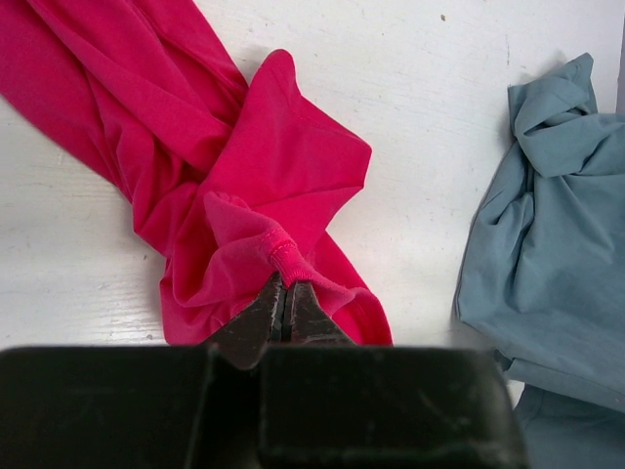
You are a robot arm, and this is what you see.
- Depth of the spot at (485, 113) from the viewer?
- Approx. 42.6 cm.
- Looking at this photo, what's the depth of the spot at (568, 330)?
- Approx. 39.0 cm.
- How far back from the lens is the spot at (153, 187)?
- Approx. 23.7 cm.
- Determine whether the spot at (268, 248) is located at a distance greater than 26 cm from the camera.
- Nope.
- So which is further, the spot at (504, 103) or the spot at (191, 76)?
- The spot at (504, 103).
